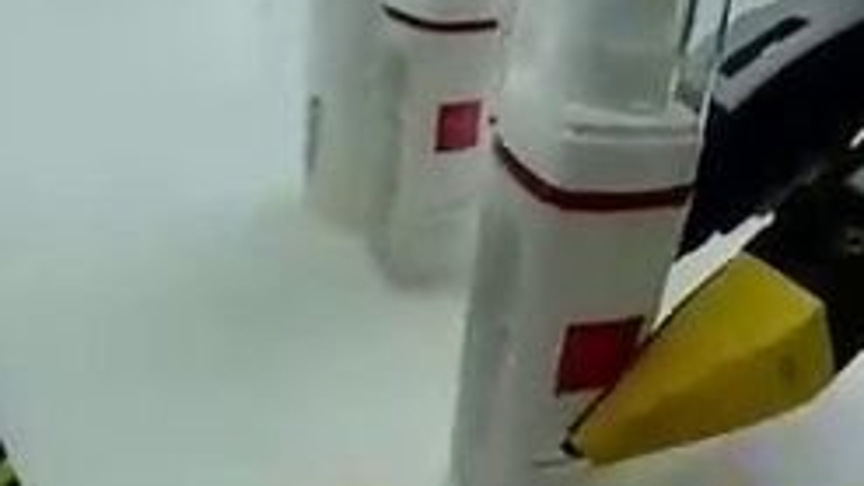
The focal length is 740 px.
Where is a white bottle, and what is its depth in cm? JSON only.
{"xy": [557, 270], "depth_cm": 11.0}
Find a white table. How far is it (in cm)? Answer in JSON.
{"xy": [120, 183], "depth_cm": 24.7}
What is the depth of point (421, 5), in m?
0.194
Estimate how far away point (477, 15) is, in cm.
19.8
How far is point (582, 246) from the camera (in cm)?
10.9
